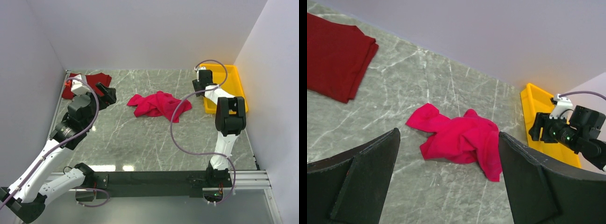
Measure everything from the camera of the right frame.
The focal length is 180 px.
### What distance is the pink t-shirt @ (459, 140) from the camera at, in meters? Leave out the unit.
0.477

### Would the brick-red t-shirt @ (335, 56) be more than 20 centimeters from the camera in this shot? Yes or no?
yes

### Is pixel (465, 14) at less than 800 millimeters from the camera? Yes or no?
yes

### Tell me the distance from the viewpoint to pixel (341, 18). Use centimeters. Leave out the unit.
52.3

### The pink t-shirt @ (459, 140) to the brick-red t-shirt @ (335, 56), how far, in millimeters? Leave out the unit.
374

